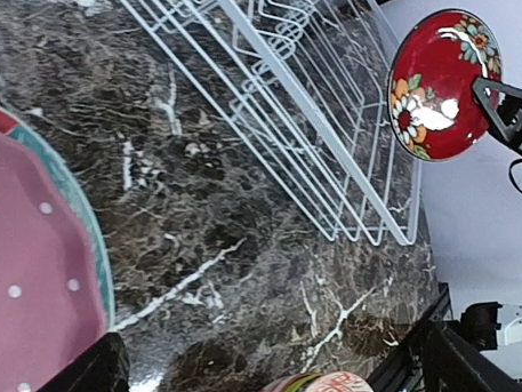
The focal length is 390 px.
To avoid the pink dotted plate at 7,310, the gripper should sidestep right.
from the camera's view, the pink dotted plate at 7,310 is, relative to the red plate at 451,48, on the left.
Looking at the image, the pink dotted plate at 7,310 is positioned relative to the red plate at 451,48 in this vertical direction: down.
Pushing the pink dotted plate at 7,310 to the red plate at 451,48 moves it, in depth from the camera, farther
